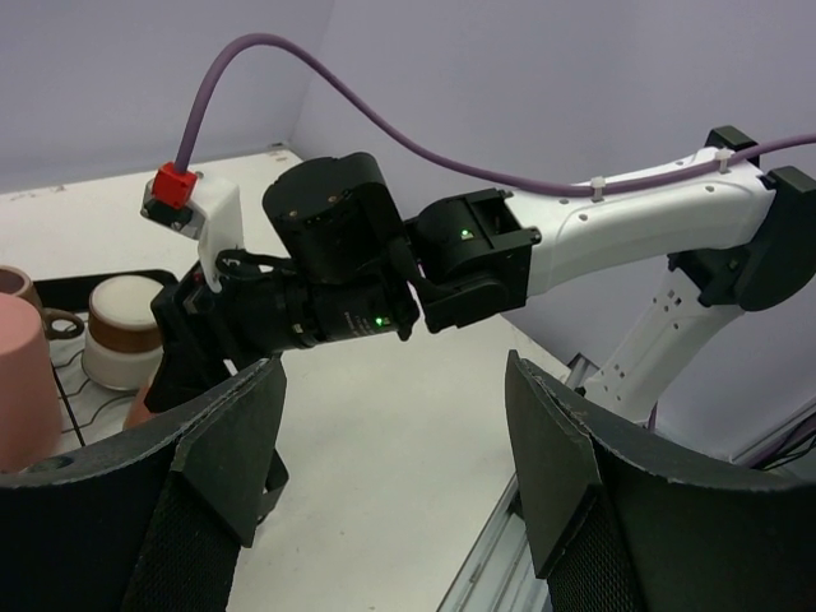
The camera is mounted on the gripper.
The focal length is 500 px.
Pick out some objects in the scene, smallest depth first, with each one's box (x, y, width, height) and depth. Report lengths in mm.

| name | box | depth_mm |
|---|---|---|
| brown mug | [0, 265, 84, 75] | 404 |
| white and brown cup | [83, 275, 79, 116] | 436 |

